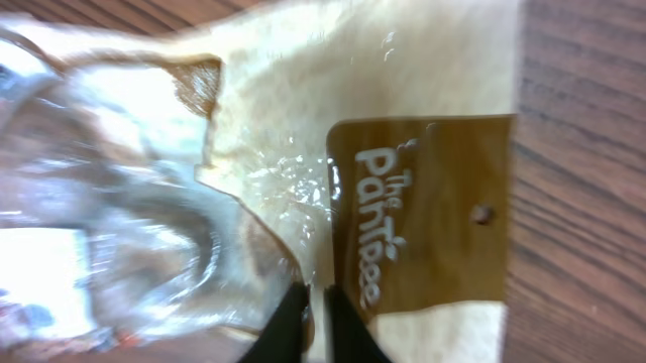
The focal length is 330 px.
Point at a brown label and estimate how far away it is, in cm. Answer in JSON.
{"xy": [420, 172], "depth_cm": 12.0}
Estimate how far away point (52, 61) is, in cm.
13.9
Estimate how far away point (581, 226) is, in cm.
11.4
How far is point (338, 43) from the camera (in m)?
0.119
